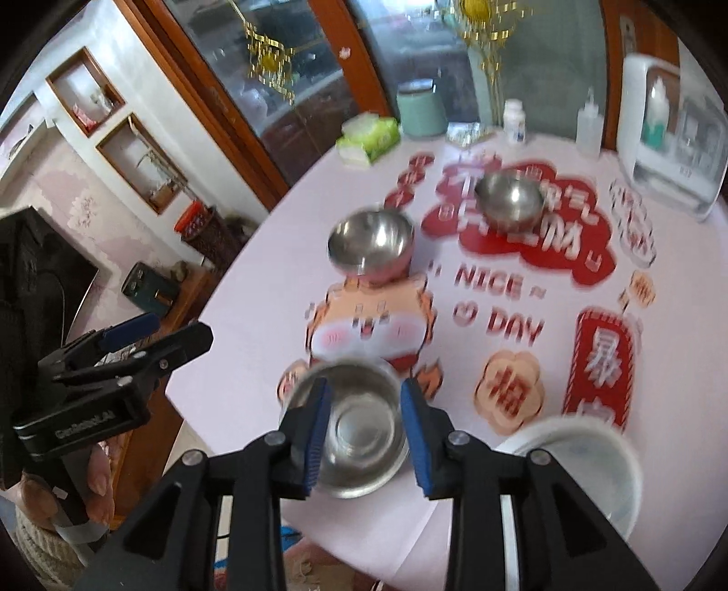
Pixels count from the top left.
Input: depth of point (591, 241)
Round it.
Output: 31 cm
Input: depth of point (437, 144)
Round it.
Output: 54 cm
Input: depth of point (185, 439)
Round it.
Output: 128 cm
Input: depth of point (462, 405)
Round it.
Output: 28 cm
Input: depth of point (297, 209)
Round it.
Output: 58 cm
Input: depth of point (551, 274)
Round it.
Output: 32 cm
